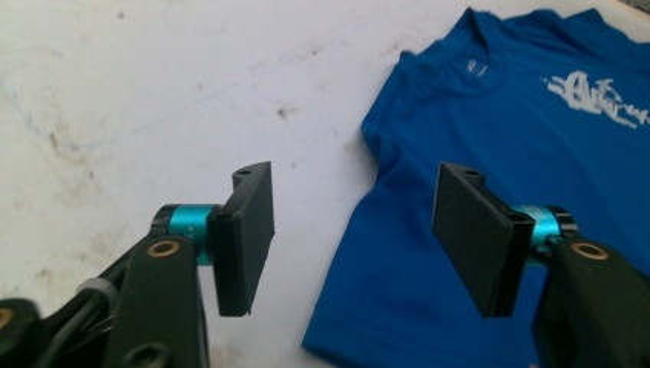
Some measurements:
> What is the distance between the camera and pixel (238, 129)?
Roughly 206 millimetres.
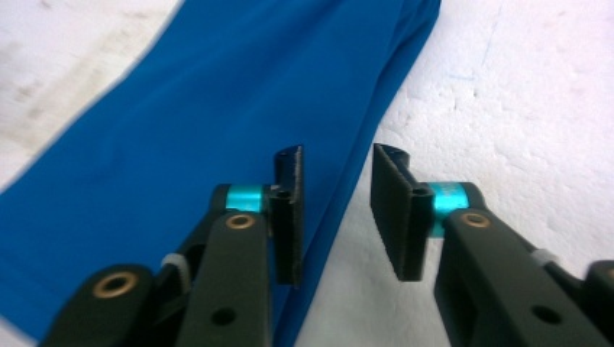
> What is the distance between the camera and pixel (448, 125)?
Roughly 131 millimetres.
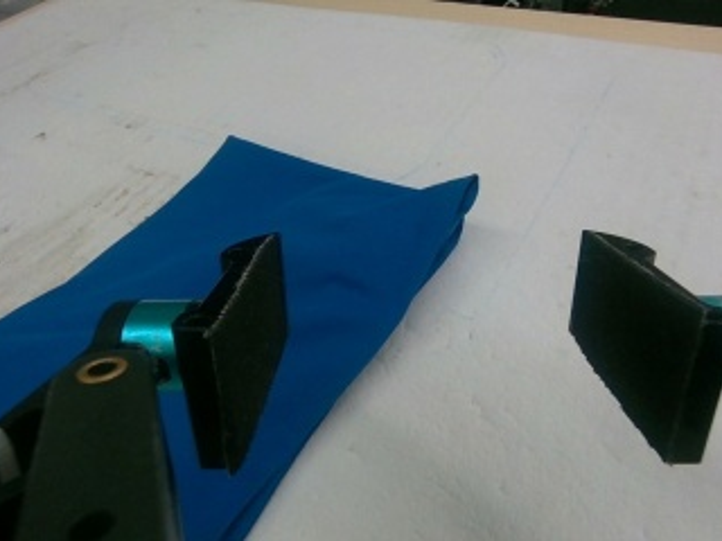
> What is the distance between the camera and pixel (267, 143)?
Roughly 319 millimetres.
